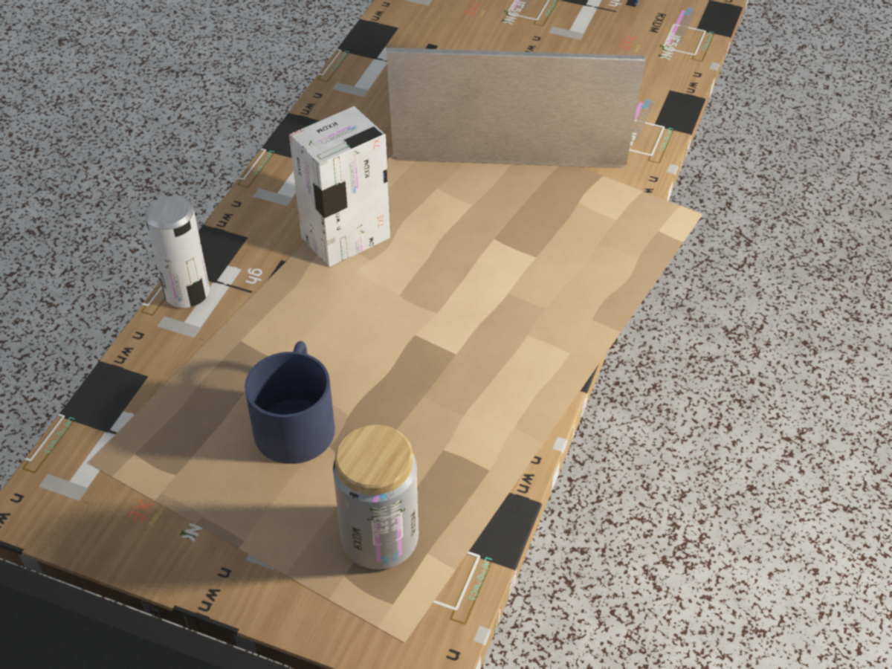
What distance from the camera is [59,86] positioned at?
9.713 feet

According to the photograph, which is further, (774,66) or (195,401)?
(774,66)

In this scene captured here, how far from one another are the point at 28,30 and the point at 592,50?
1.880 metres

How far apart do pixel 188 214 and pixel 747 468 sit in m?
1.254

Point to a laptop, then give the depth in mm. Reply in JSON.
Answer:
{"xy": [513, 106], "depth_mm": 1514}

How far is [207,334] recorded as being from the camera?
1.410 metres

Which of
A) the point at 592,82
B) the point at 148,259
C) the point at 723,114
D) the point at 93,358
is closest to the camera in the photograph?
the point at 592,82

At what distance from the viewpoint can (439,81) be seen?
1.484 m

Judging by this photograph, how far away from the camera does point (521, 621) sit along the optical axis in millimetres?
2012

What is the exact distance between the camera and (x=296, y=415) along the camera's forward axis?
4.034 feet

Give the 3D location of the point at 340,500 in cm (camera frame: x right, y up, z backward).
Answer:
(-9.8, -15.4, -113.9)

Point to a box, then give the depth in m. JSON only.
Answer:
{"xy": [341, 185], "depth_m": 1.402}

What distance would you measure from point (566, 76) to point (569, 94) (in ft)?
0.105

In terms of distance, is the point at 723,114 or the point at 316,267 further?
the point at 723,114

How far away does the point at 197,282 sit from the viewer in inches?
55.56

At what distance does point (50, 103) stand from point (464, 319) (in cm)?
185.1

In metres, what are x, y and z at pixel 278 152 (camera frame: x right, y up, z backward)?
(-0.221, 0.240, -1.624)

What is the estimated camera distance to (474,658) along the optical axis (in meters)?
1.141

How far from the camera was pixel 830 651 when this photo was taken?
1.976 metres
